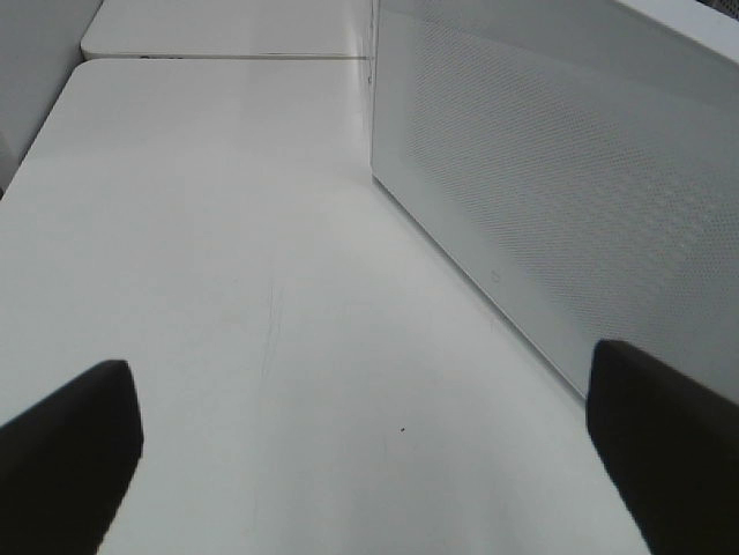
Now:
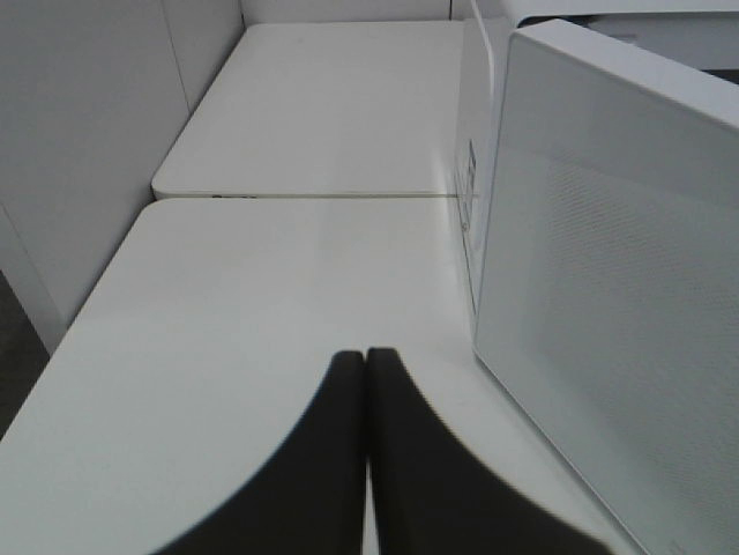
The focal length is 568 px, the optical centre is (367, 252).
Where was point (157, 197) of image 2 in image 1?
[87, 57]
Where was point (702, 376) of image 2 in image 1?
[504, 143]
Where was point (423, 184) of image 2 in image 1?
[337, 47]
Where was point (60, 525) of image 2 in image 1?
[40, 299]
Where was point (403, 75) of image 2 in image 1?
out of view
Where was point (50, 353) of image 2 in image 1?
[4, 190]
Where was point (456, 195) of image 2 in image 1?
[365, 57]
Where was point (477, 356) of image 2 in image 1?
[374, 177]
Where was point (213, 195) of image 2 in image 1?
[140, 56]
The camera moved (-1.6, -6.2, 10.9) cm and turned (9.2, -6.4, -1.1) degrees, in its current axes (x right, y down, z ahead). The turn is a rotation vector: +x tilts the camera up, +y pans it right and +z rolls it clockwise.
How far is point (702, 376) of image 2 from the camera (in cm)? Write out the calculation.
In image 1: (504, 143)
Lens distortion: small
With the camera's turn undone = (504, 143) rotated by (-9.2, 6.4, 1.1) degrees = (572, 237)
Parallax in y = 237 - 376 = -139 px
Pixels from centre = 237 - 252 = -15 px
Depth = (focal length · move down - pixels from centre · move ahead) / parallax = (568 · (-6.2) - (-15) · 10.9) / (-139) = (-3521.6 - (-163.5)) / (-139) = -3358.1 / (-139) = 24.2 cm
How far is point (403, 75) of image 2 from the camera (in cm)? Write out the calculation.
In image 1: out of view, so can't triangulate
Depth by eye ≈ 90.9 cm
